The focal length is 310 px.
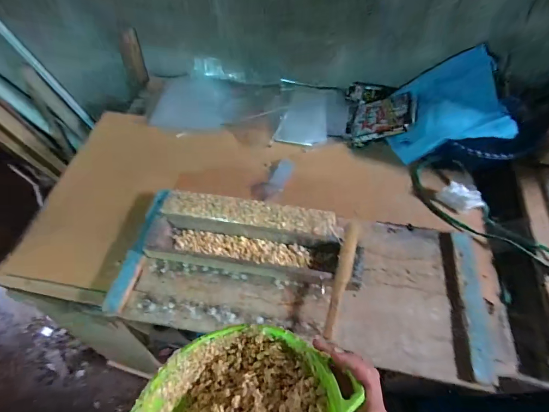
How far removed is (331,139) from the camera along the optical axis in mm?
854

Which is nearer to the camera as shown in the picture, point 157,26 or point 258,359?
point 258,359

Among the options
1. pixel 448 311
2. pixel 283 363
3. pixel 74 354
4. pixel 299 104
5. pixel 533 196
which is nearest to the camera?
pixel 283 363

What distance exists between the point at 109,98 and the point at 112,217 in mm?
657

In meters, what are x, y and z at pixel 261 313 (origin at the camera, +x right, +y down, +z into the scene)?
(-0.024, 0.200, 0.578)

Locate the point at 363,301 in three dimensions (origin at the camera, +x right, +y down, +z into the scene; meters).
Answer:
(0.167, 0.179, 0.578)

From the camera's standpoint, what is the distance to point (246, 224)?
2.113 feet

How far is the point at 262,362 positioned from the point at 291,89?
79.1cm

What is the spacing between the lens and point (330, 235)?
2.039 feet

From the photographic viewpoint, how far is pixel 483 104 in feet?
2.298

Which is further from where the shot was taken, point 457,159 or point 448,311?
point 457,159

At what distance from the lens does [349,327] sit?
55.7cm

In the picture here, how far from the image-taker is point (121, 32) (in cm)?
93.6

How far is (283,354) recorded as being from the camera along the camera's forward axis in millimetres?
364

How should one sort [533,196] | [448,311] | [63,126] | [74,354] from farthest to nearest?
[74,354], [63,126], [533,196], [448,311]

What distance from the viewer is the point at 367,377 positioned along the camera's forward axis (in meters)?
0.305

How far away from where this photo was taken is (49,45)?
1089 millimetres

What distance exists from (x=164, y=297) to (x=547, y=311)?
2.389 feet

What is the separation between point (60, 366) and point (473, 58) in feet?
6.622

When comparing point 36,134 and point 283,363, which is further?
point 36,134

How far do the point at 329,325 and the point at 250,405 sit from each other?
0.706ft

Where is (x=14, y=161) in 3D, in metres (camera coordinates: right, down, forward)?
(-1.465, -0.250, 1.740)

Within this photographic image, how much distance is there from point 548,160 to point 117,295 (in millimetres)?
985
